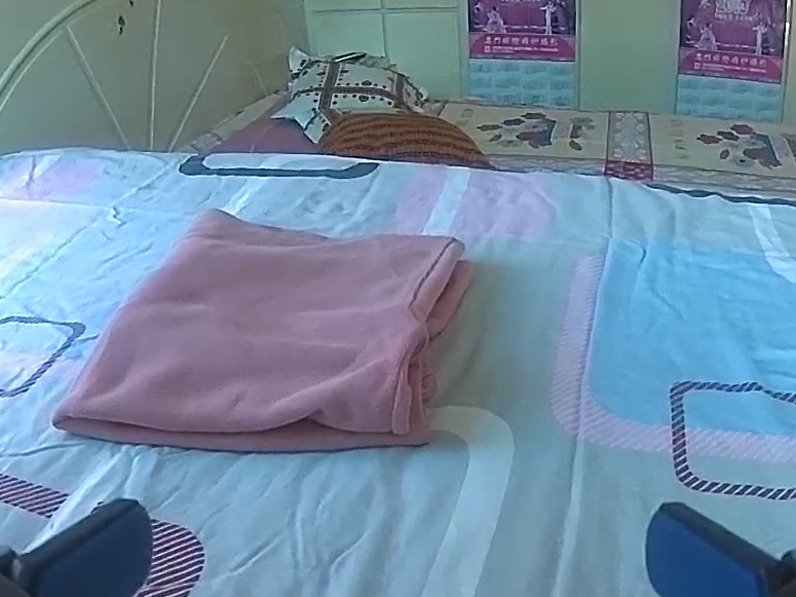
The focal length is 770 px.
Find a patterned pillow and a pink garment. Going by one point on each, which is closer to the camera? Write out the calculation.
Patterned pillow: pixel (326, 86), depth ≈ 194.1 cm
Pink garment: pixel (263, 337), depth ≈ 50.8 cm
Compare the depths: 50.8 < 194.1
Answer: pink garment
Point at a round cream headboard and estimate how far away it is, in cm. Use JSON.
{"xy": [109, 31], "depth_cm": 154.0}
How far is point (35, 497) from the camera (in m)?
0.424
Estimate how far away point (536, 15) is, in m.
2.494
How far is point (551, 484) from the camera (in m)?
0.421
